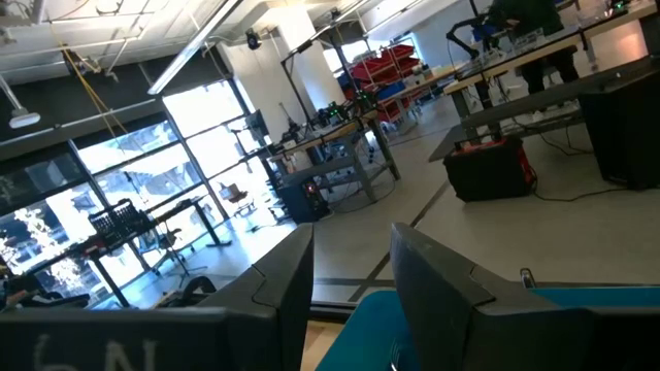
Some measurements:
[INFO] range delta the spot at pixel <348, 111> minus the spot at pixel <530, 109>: 1.38 metres.
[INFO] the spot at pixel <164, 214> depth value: 4.66 metres.
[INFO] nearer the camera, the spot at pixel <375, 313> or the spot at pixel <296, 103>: The spot at pixel <375, 313>.
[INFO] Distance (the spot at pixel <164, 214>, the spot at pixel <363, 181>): 2.91 metres.
